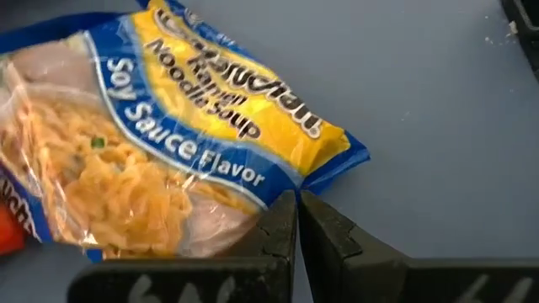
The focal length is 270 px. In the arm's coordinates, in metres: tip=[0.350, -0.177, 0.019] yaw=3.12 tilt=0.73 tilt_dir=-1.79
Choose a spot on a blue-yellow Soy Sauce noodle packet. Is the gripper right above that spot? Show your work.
Blue-yellow Soy Sauce noodle packet: at (185, 143)
Going straight down, the gripper lands at: (286, 210)
Error right in the image: about -0.043 m
Error up in the image: about 0.018 m
Image right, in the arm's axes = (cos(yaw), sin(yaw)) = (cos(3.12), sin(3.12)) = (-1.000, 0.022)
Image up, in the arm's axes = (-sin(yaw), cos(yaw)) = (-0.022, -1.000)
Move = error right * image right + error up * image up = -0.043 * (-1.000, 0.022) + 0.018 * (-0.022, -1.000) = (0.043, -0.019) m
Target = tip + move = (0.350, -0.177) + (0.043, -0.019) = (0.393, -0.196) m
Distance to move = sqrt(0.043^2 + (-0.019)^2) = 0.047 m
Lined up (within 0.02 m)? 0.047 >= 0.02, so no
